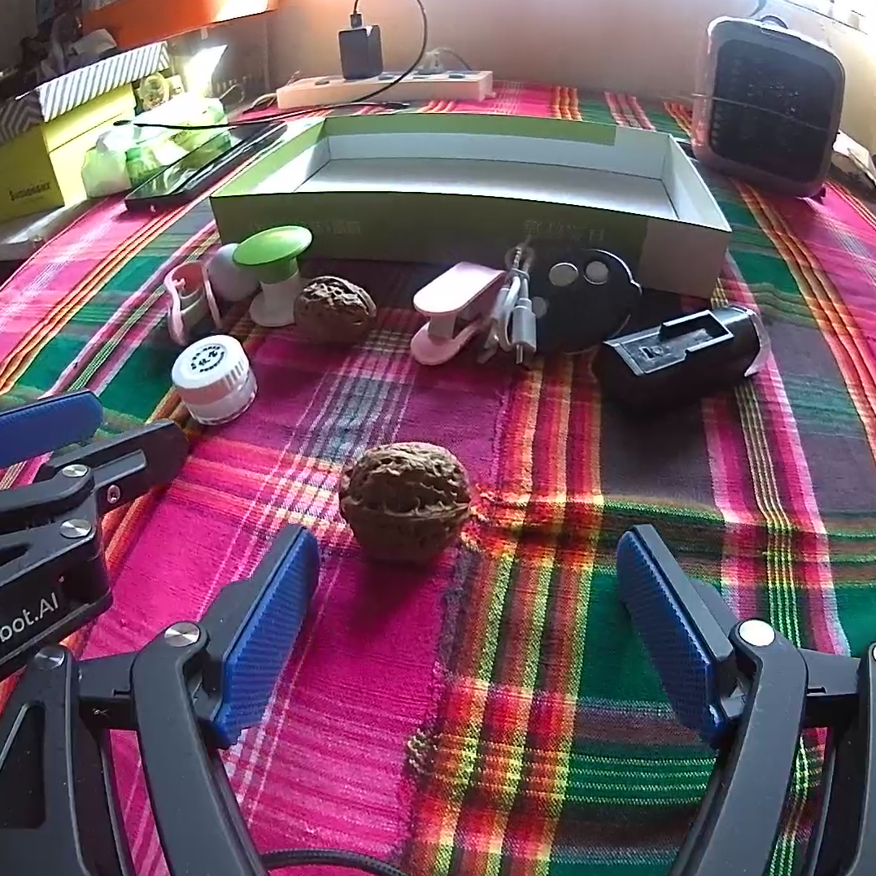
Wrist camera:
**From the box @ (455, 167), in which camera directions and by how much does the pink clip @ (459, 292) lie? Left/right, up/down, forward/back please. Answer in inches.**
0.1 in right, 4.6 in down and 5.4 in back

**is the pink clip down or up from the walnut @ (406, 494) in the photo? one word answer**
up

**Okay, so there's the walnut. Is the pink clip closer to the camera than that, or farther?**
farther

**Considering only width, is the walnut narrow enough to pass between fingers opened to 1.8 in? Answer yes or no.**
yes

